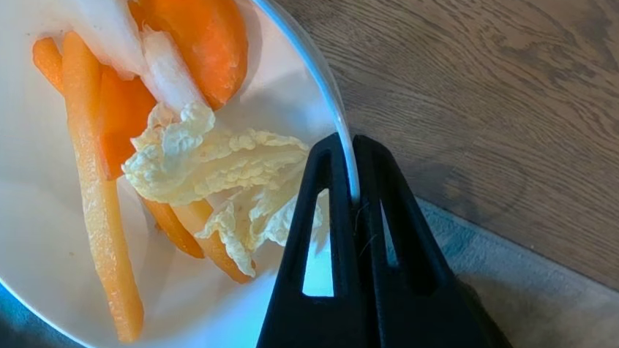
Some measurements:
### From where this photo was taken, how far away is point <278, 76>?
12.2 centimeters from the camera.

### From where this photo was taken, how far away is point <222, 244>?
11.9 centimeters from the camera.

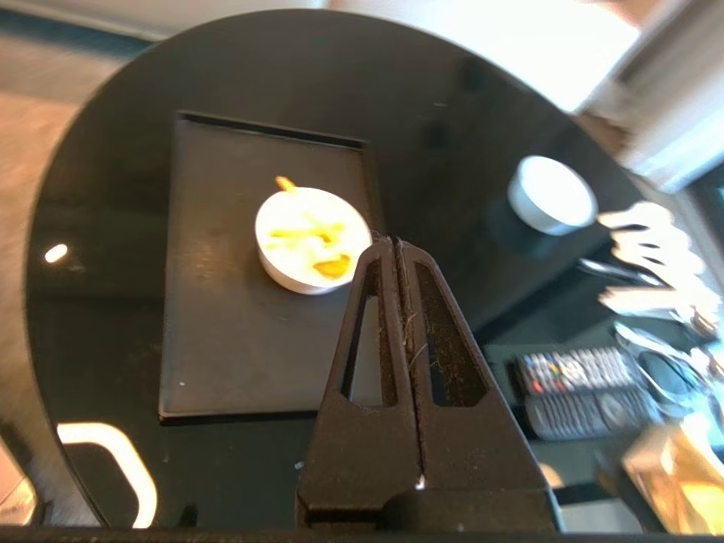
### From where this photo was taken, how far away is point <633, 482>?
54.7 centimeters from the camera.

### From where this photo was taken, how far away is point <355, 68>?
77.0 centimeters from the camera.

